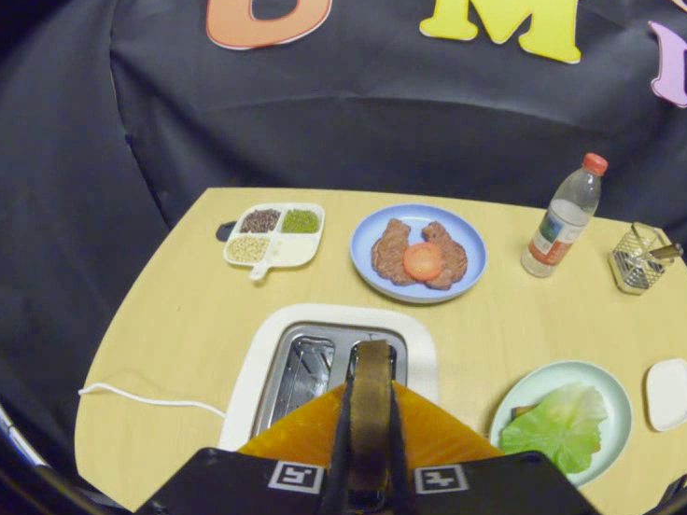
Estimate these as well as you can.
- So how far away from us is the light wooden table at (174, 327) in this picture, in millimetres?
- Approximately 373 millimetres
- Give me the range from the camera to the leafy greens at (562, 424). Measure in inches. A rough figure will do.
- Approximately 8 inches
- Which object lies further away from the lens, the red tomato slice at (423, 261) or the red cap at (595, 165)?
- The red tomato slice
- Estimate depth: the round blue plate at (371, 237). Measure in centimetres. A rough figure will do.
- Approximately 47 centimetres
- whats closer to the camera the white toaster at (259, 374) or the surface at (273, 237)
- The white toaster at (259, 374)
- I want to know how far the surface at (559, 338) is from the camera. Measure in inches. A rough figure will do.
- Approximately 13 inches
